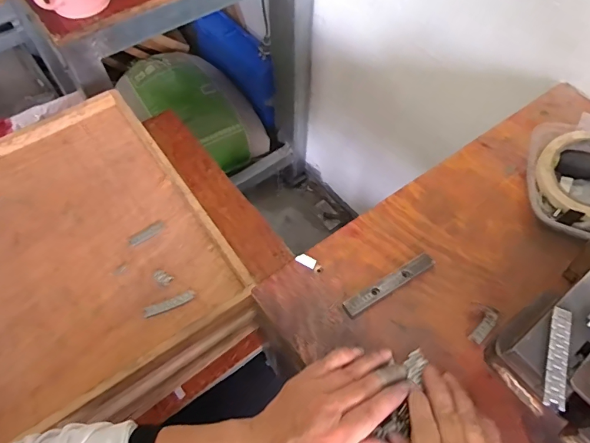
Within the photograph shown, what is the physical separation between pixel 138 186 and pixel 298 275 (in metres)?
0.280

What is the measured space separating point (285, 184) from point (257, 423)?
1.073m

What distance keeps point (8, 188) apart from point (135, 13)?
330 millimetres

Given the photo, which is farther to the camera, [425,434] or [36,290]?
[36,290]

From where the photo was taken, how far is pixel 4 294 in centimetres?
48.9

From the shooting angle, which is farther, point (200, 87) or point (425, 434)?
point (200, 87)

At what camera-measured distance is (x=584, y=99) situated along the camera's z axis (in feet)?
1.728

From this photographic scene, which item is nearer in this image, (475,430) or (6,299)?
(475,430)

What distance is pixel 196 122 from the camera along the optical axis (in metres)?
1.164

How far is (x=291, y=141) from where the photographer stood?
48.99 inches

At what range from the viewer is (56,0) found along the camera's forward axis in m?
0.605

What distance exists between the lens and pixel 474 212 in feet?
1.484

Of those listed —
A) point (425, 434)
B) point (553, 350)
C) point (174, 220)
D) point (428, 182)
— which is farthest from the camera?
point (174, 220)

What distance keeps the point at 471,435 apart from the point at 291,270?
20.3 centimetres

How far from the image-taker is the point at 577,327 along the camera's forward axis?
11.33 inches

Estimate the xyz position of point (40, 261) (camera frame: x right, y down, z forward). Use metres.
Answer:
(-0.308, 0.048, 0.507)

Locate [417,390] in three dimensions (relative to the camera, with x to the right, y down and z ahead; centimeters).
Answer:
(9.9, 13.7, 33.8)

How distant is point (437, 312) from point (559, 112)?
1.062 feet

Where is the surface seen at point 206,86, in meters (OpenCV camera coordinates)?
(-0.249, -0.380, 1.177)

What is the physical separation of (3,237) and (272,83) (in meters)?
0.810

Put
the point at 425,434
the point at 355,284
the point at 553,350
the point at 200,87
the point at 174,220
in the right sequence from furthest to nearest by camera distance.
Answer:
1. the point at 200,87
2. the point at 174,220
3. the point at 355,284
4. the point at 425,434
5. the point at 553,350

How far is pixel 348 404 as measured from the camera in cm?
32.7

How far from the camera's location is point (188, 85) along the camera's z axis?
3.881ft
